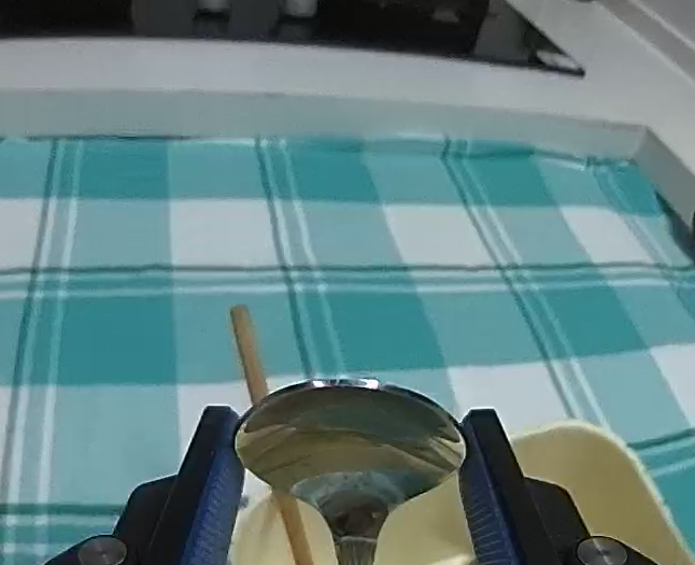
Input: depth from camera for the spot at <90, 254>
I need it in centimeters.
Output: 43.3 cm.
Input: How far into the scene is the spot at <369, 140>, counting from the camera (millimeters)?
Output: 593 mm.
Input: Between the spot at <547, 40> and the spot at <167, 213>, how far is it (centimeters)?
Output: 53.7 cm.
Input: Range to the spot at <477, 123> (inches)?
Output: 24.0 in.
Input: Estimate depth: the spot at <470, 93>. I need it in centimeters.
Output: 61.4 cm.
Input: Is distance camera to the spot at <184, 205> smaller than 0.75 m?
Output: Yep.
